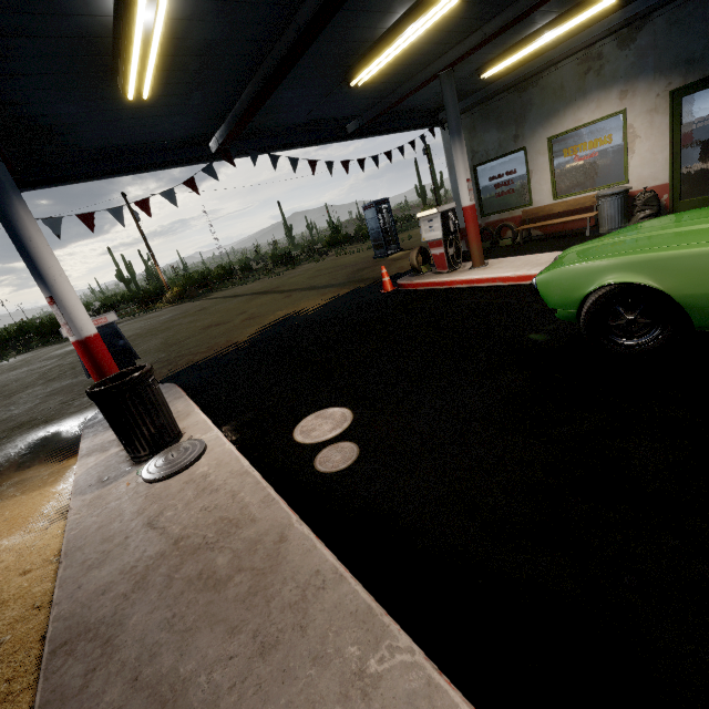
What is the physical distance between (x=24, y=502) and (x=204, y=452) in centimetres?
253

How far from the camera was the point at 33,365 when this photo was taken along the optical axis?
1452 cm

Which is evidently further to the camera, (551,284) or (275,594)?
(551,284)

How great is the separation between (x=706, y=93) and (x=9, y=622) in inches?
493

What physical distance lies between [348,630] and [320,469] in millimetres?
1567

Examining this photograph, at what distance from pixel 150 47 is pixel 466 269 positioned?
22.2 feet

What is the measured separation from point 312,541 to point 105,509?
223cm

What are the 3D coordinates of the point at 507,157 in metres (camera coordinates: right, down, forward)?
(4.45, -5.71, 10.29)

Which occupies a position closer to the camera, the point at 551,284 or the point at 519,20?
the point at 551,284

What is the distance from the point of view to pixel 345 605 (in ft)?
5.65

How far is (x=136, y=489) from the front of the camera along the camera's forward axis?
3.33 metres

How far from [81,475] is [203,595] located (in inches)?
115

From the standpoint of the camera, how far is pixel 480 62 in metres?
7.70

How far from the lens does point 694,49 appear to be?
22.3 ft

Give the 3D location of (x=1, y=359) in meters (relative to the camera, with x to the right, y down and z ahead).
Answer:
(-20.28, 0.29, 20.38)

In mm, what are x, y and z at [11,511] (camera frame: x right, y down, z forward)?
(-3918, 1791, 4051)

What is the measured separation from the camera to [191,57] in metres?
4.36

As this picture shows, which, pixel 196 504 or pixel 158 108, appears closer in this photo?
pixel 196 504

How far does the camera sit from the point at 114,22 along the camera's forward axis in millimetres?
3457

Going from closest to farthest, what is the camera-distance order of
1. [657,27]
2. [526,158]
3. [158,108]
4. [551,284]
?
[551,284] < [158,108] < [657,27] < [526,158]

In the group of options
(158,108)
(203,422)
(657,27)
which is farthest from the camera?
(657,27)

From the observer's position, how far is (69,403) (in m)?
7.87

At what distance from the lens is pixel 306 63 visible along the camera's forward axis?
5.41m
